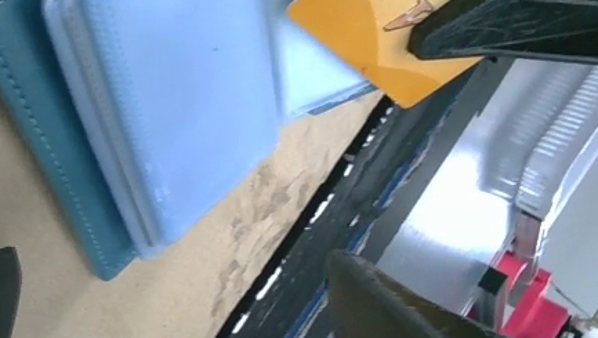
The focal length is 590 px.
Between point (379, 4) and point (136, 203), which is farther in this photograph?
point (379, 4)

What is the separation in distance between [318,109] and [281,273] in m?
0.097

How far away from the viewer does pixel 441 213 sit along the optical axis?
1.607 feet

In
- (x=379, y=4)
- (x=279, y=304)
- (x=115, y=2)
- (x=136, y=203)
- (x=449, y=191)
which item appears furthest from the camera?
(x=449, y=191)

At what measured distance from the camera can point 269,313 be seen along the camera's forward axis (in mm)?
303

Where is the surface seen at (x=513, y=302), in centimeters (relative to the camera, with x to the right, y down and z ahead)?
(32.3, 20.6, 97.7)

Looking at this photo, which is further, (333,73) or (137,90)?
(333,73)

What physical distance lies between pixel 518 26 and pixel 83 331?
0.178m

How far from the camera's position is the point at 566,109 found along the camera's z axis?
0.690 m

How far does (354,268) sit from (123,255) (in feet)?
0.276

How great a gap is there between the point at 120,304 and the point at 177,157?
0.068 m

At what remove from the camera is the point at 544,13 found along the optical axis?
0.209 meters

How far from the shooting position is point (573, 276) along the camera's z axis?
8.159ft

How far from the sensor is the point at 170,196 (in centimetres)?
16.8

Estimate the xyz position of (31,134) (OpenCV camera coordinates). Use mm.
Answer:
(-63, -8, 131)

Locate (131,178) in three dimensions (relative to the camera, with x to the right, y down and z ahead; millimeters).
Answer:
(-45, 3, 154)

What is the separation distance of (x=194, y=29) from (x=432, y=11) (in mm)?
90

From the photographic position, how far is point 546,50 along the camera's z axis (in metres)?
0.219

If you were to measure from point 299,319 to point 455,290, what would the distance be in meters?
0.375

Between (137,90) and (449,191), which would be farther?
(449,191)

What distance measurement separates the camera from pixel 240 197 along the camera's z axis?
237 mm

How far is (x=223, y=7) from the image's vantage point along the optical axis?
155 millimetres

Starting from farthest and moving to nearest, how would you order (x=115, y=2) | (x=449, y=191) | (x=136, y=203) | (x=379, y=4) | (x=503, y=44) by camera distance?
(x=449, y=191)
(x=503, y=44)
(x=379, y=4)
(x=136, y=203)
(x=115, y=2)
